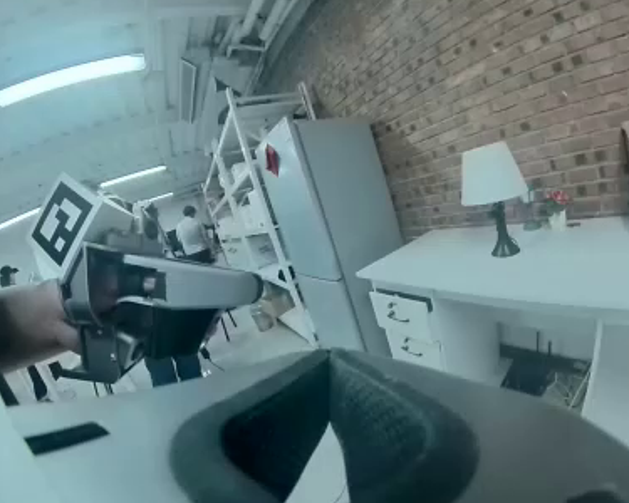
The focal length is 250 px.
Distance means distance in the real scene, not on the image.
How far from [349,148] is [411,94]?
439mm

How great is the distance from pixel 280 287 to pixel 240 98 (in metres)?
1.596

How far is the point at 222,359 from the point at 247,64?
2.799 meters

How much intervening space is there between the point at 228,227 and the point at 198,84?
1.605m

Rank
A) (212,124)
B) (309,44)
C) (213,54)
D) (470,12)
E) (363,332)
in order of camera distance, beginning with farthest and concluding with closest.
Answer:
(212,124) > (213,54) > (309,44) > (363,332) > (470,12)

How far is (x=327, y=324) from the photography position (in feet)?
5.119

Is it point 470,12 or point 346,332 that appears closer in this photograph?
point 470,12

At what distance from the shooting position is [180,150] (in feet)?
13.666

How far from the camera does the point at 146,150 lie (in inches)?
146.58

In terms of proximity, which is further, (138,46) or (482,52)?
(138,46)

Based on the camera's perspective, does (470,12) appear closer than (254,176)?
Yes

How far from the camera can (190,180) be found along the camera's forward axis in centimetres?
437.0

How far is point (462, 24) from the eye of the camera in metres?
0.731

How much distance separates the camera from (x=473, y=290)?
62.7 cm

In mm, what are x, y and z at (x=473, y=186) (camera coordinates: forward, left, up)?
(666, -482, 190)

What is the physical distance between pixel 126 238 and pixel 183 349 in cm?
10.7

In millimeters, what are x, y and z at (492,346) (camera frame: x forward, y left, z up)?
(1076, -881, -495)

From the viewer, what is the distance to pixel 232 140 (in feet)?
6.596

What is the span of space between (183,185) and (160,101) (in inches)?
75.57

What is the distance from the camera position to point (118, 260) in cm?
16.1

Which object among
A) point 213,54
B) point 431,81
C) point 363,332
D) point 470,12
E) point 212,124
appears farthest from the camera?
point 212,124

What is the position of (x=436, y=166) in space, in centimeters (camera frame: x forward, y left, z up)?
(116.8, -62.8, 43.0)

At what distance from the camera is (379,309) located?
1.027 meters
